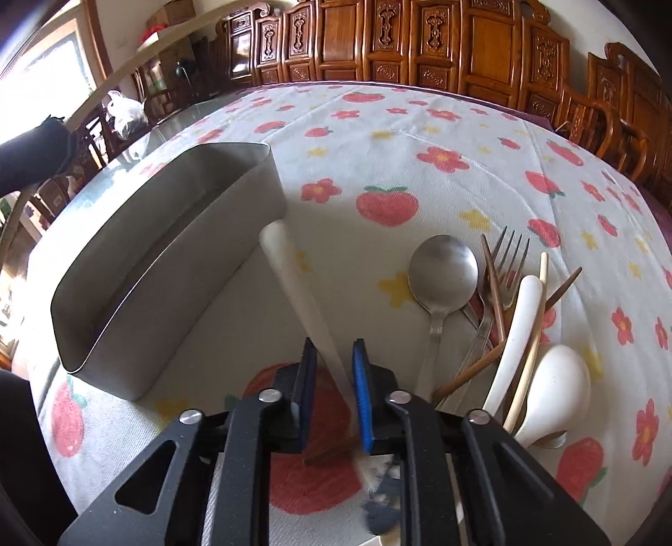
The depth of point <187, 166> is 206 millimetres.
Of point <536, 232> and the steel tray @ <168, 261>, the shallower in depth is the steel tray @ <168, 261>.
Relative to the camera, point <374, 100> sits at a depth of 373 millimetres.
From the lens, point <350, 187> is about 213 millimetres away.
